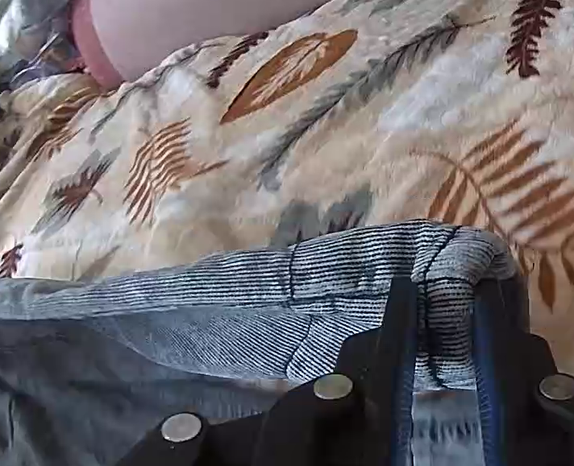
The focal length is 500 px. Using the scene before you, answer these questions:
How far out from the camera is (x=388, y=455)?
0.071m

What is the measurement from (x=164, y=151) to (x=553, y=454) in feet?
1.685

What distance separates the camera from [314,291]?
13.8cm

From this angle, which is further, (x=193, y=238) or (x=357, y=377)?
(x=193, y=238)

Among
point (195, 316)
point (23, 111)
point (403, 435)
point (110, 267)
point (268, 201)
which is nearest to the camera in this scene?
point (403, 435)

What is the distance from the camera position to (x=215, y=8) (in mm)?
649

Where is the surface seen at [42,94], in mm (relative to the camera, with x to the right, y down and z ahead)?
(-472, -227, 820)

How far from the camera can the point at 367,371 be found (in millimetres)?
86

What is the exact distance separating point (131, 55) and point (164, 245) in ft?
1.504

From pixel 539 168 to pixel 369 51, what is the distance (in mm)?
239

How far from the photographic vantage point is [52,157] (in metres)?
0.725

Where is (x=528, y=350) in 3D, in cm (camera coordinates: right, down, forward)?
(4.4, 2.4, 8.4)

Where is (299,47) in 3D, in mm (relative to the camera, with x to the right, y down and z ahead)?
(8, -213, 550)

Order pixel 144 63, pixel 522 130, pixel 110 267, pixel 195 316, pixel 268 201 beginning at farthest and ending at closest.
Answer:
pixel 144 63 > pixel 110 267 > pixel 268 201 > pixel 522 130 > pixel 195 316

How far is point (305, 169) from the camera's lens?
16.05 inches

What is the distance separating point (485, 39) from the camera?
1.293ft

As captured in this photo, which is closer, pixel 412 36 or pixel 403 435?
pixel 403 435

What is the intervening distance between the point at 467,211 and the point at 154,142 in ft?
1.263

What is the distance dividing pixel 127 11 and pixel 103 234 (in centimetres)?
38.5

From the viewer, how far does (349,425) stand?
0.255 feet

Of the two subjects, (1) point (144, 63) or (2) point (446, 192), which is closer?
(2) point (446, 192)

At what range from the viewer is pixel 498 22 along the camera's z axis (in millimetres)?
400

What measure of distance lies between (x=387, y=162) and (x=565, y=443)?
0.318m
